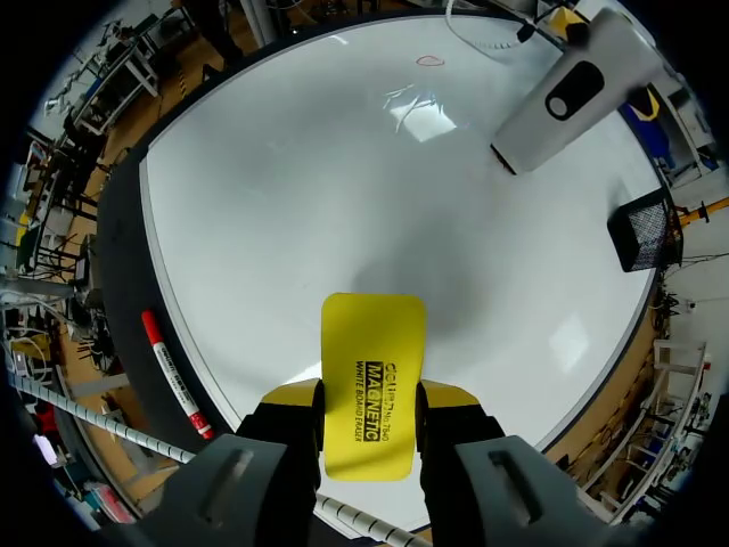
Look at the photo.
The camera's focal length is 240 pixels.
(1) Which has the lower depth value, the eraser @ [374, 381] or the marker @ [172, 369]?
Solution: The eraser.
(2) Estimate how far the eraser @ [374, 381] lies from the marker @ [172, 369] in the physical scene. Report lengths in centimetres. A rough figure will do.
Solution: About 21 cm.
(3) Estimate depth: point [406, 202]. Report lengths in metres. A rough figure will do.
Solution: About 0.18 m.
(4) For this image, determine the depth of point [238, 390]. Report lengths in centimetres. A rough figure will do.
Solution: About 16 cm.
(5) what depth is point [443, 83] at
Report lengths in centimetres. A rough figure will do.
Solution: About 19 cm.
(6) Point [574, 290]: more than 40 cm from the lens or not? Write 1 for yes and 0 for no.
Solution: 0
